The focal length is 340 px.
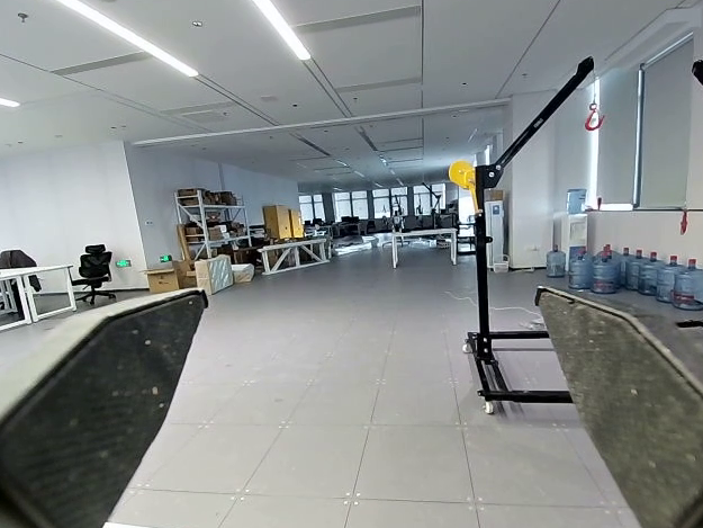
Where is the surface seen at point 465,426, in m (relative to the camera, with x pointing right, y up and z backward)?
(0.531, -0.759, -1.552)

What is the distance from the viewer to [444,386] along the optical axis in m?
1.903

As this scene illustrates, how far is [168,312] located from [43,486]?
0.038m

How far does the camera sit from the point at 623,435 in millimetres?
66

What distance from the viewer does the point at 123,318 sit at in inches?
2.84

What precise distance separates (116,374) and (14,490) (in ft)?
0.075

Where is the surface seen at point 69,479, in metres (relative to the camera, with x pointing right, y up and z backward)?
(-0.051, -0.039, -0.062)

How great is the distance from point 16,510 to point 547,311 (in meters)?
0.119

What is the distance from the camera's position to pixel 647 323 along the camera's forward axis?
6.2 cm

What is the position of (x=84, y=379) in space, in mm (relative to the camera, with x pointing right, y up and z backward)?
(-50, -22, -65)

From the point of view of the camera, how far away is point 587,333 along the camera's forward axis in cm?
7.6

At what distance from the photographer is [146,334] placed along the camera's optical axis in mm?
78

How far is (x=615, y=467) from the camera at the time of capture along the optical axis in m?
0.069

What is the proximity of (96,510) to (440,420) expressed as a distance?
5.794ft

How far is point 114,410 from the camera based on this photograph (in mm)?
71

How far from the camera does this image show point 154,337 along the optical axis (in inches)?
3.16

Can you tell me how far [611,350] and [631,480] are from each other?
0.086ft

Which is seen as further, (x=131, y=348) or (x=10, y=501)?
(x=131, y=348)
